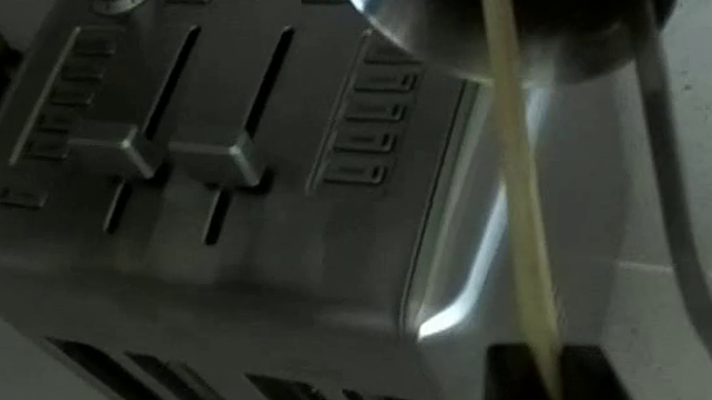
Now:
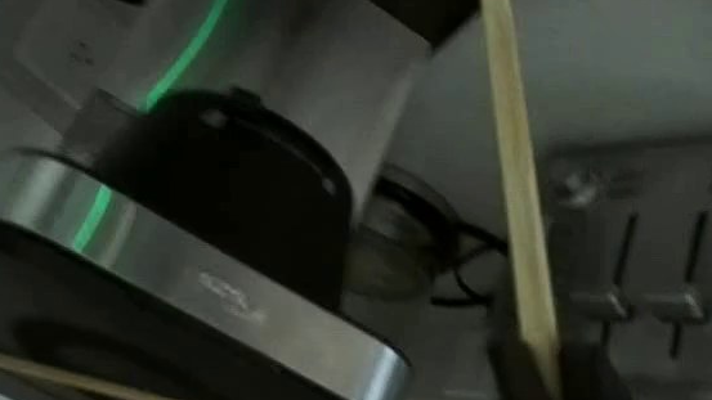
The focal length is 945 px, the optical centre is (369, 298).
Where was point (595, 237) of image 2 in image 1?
[137, 60]
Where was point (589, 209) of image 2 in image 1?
[135, 18]
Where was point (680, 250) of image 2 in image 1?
[250, 84]
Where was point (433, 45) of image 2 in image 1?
out of view
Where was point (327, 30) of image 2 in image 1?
out of view
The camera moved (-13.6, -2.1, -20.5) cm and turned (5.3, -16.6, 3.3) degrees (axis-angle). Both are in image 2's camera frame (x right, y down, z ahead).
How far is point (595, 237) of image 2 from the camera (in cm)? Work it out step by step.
Match in image 1: (137, 60)
Lens distortion: small
Without the rotation = (137, 60) rotated by (-5.3, 16.6, -3.3) degrees = (407, 162)
Disparity in x = 407 - 595 = -188 px
Pixels from centre = 407 - 369 = 38 px
Depth = (focal length * move right - pixels from centre * move ahead) / disparity = (945 * (-13.6) - 38 * (-20.5)) / (-188) = (-12852 - (-779)) / (-188) = -12073 / (-188) = 64.2 cm
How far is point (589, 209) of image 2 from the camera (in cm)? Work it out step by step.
Match in image 1: (135, 18)
Lens distortion: small
Without the rotation = (135, 18) rotated by (-5.3, 16.6, -3.3) degrees = (403, 124)
Disparity in x = 403 - 589 = -186 px
Pixels from centre = 403 - 369 = 34 px
Depth = (focal length * move right - pixels from centre * move ahead) / disparity = (945 * (-13.6) - 34 * (-20.5)) / (-186) = (-12852 - (-697)) / (-186) = -12155 / (-186) = 65.3 cm
